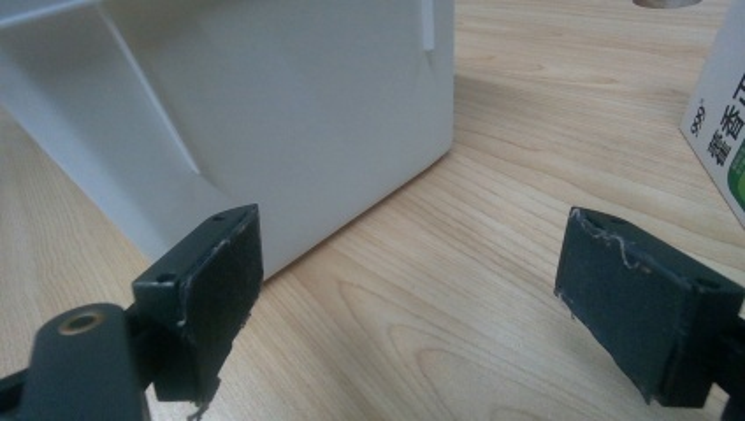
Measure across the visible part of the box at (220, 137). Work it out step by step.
Real size ≈ 16.8 cm
Opposite edges: (34, 137), (450, 137)
Apparent size = 450 - 34 = 416 px
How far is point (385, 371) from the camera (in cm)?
13.2
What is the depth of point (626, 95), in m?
0.235
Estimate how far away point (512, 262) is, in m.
0.157
